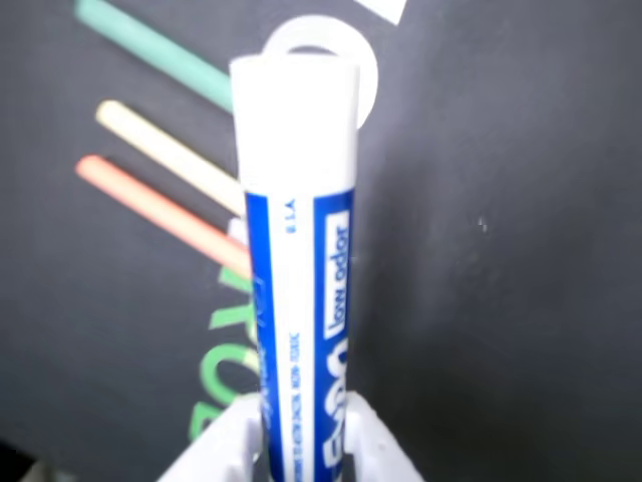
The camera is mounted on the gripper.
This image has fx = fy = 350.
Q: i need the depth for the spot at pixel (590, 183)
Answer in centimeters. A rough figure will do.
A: Relative to the camera, the spot at pixel (590, 183) sits at a depth of 11 centimeters.
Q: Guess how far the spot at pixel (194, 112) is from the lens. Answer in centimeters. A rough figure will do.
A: Looking through the camera, the spot at pixel (194, 112) is about 12 centimeters away.
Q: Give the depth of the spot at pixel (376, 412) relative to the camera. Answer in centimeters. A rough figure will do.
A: Relative to the camera, the spot at pixel (376, 412) sits at a depth of 15 centimeters.
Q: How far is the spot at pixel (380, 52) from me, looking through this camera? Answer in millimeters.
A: The spot at pixel (380, 52) appears at a camera distance of 105 millimeters.
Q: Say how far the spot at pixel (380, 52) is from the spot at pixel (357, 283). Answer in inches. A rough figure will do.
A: A string stretched from the spot at pixel (380, 52) to the spot at pixel (357, 283) would measure 3 inches.
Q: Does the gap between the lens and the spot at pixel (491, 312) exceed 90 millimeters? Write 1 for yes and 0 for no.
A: 1
